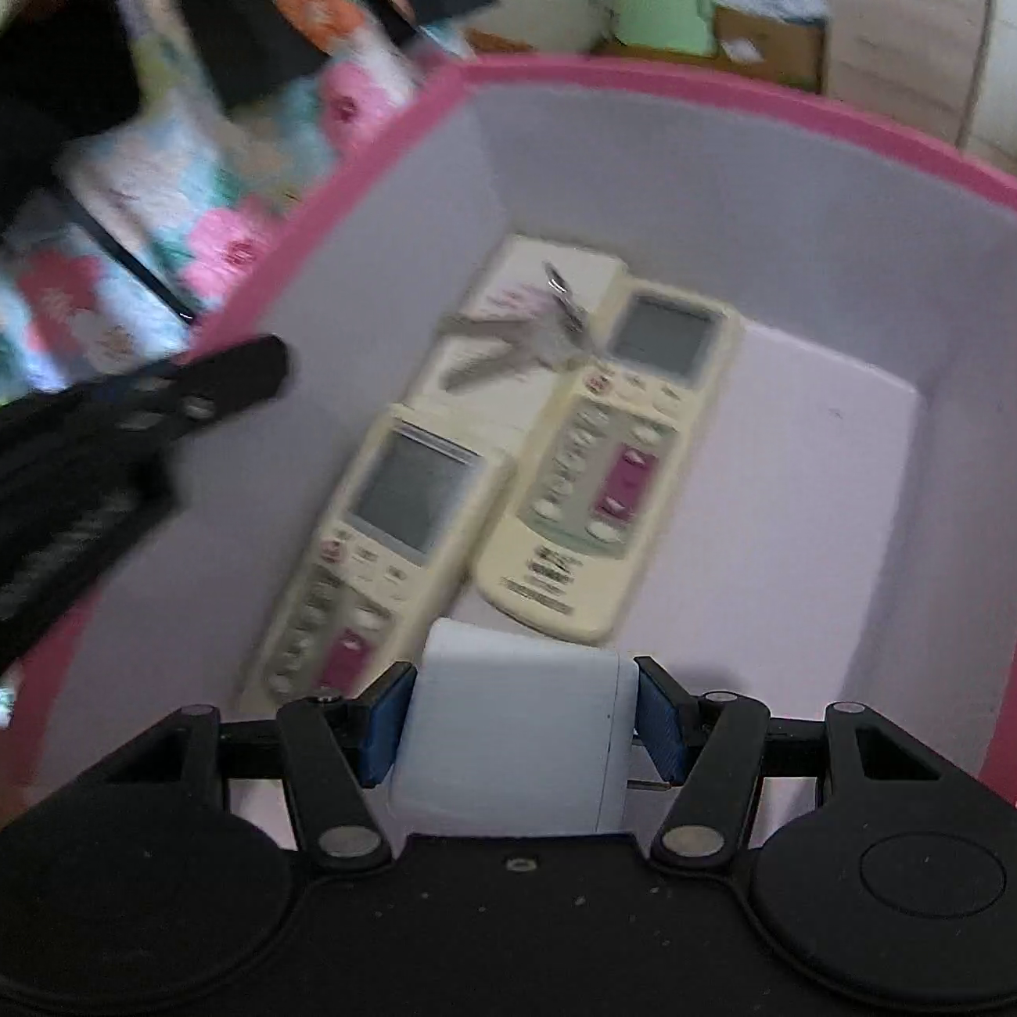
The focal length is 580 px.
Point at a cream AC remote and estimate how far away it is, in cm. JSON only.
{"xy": [559, 562], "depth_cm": 17.7}
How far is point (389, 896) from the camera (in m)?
0.049
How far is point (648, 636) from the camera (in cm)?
17.6
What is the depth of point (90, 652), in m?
0.122
